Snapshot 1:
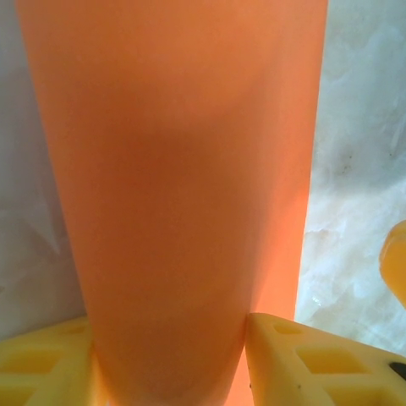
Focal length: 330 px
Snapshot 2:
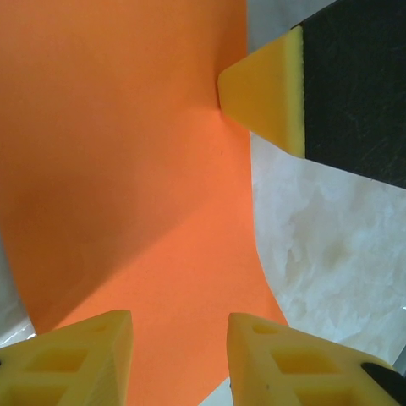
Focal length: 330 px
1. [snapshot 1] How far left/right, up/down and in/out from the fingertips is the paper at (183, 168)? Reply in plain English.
That's 0.0 centimeters to the right, 5.1 centimeters up and 1.1 centimeters back.
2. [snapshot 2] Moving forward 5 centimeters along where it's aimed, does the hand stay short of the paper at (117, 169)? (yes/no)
no
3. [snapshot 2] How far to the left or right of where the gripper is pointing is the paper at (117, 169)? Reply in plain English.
2.1 centimeters to the left, more or less.
